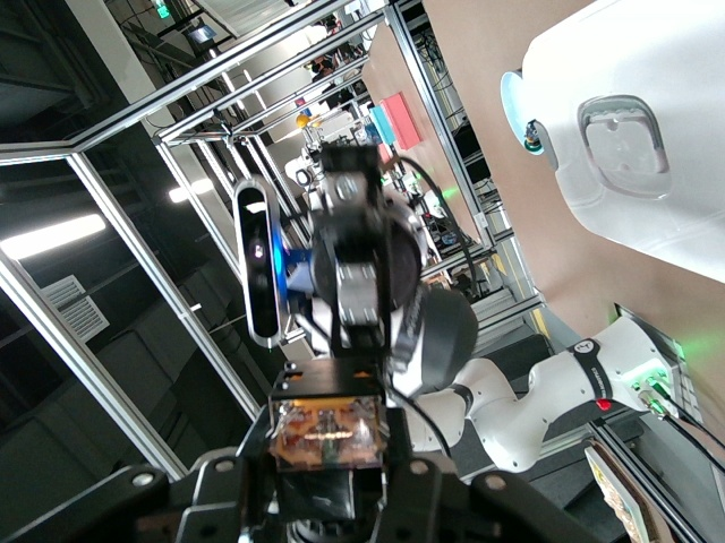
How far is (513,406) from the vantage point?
34.31 inches

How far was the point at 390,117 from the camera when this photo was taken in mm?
2800

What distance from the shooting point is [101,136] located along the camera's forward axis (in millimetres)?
1370

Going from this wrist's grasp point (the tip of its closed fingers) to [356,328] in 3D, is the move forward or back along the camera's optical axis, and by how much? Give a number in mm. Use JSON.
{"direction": "forward", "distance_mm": 54}

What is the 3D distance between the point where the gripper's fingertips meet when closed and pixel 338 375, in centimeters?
2.7

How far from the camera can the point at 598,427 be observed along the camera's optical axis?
174.7cm

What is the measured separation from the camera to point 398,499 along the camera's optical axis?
100 millimetres

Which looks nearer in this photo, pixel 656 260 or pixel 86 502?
pixel 86 502

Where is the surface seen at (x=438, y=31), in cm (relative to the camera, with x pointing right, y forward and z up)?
(21.7, 128.6, 71.7)

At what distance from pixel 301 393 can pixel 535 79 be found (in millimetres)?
482

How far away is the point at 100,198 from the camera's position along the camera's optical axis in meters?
1.36

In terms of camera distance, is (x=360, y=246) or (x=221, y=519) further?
(x=360, y=246)

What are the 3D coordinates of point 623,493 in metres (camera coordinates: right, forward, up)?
(0.919, 1.545, -0.786)

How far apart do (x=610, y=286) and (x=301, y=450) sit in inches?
39.02

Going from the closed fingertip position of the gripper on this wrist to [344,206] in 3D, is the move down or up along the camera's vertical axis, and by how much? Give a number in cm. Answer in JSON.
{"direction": "up", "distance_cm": 9.1}

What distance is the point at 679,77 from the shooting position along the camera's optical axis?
0.29 meters

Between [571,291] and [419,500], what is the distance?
49.32 inches

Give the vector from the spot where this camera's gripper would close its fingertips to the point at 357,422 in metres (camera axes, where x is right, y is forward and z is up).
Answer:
(0.008, -0.030, 0.014)

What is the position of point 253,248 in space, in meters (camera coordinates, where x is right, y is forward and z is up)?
(-0.073, 0.284, 0.016)

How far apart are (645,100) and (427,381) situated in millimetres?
274

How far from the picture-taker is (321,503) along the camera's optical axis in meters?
0.14

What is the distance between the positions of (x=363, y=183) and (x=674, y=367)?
2.887ft

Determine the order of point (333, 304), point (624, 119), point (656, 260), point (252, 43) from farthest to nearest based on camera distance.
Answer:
1. point (252, 43)
2. point (656, 260)
3. point (624, 119)
4. point (333, 304)

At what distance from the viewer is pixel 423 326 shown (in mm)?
329

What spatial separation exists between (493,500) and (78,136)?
1.62 meters

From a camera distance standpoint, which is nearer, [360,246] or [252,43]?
[360,246]

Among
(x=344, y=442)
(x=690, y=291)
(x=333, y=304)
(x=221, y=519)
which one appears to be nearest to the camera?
(x=221, y=519)
